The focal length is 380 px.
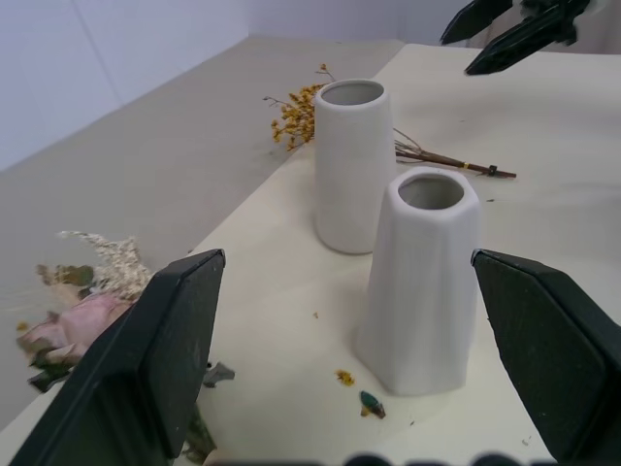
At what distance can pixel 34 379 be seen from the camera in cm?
23.2

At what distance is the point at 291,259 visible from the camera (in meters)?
0.350

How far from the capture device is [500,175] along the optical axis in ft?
1.299

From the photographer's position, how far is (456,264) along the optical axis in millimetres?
182

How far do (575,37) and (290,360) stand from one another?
33.5 cm

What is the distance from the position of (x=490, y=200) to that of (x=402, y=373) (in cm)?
22.4

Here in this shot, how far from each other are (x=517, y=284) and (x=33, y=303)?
40.4cm

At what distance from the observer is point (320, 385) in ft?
0.853

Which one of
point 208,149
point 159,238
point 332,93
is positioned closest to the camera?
point 332,93

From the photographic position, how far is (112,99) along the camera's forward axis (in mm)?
653

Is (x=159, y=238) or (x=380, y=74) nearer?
(x=159, y=238)

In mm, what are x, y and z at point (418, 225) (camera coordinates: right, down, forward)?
(49, -4, 170)

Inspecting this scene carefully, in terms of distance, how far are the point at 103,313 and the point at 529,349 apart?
0.706 feet

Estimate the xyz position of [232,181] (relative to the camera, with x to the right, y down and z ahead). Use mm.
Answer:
(-93, -65, 459)

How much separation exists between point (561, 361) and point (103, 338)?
0.264ft

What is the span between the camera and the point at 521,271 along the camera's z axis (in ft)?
0.262

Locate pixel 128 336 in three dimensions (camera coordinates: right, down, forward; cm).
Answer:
(-3.0, 1.7, 6.3)

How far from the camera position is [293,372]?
27.0cm

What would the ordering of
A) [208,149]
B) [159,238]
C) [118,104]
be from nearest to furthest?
[159,238] < [208,149] < [118,104]

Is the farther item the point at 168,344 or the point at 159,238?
the point at 159,238

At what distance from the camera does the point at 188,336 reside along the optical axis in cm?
7.5

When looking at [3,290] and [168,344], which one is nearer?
[168,344]

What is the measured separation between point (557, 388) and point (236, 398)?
0.753 ft
